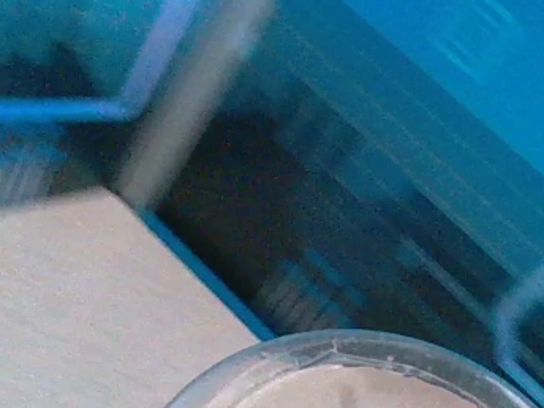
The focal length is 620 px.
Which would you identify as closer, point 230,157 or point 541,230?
point 541,230

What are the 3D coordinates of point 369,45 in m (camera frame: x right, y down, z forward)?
(0.117, -0.187, 0.742)

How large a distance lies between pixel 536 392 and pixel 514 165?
0.913ft

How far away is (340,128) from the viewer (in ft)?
2.55

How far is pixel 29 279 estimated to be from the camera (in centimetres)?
71.7

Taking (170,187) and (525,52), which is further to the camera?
(170,187)

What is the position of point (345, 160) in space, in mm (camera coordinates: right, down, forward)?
(94, -54, 782)

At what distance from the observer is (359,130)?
2.509ft

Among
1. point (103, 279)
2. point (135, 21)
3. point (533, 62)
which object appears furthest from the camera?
point (103, 279)

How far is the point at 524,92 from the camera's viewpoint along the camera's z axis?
0.66 metres

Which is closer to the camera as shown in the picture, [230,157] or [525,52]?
[525,52]

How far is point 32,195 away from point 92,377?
0.879 ft

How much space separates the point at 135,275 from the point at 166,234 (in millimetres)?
129

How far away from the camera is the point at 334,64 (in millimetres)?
769

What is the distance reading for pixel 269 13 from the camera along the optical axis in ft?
2.63

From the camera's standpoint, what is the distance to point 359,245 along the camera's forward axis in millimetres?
790

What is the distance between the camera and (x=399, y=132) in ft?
2.42

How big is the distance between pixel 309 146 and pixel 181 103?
188 millimetres

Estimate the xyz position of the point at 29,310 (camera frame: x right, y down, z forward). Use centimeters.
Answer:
(-25.7, 11.5, 68.2)

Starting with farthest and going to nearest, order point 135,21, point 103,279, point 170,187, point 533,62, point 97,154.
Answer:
1. point 170,187
2. point 97,154
3. point 103,279
4. point 135,21
5. point 533,62

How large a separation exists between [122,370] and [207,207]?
0.29 m

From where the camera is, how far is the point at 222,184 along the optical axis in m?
0.89

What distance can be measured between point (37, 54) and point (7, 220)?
0.715 ft
